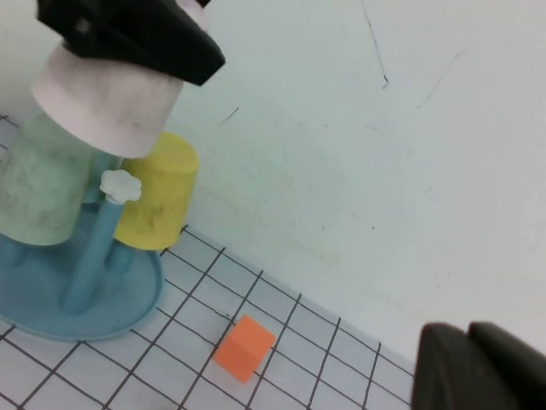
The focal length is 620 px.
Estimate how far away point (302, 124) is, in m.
0.51
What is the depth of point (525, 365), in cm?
9.5
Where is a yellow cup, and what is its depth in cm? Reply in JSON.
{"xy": [157, 193], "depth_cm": 44.4}
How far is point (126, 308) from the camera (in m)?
0.48
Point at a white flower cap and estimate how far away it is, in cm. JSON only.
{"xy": [121, 186], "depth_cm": 39.4}
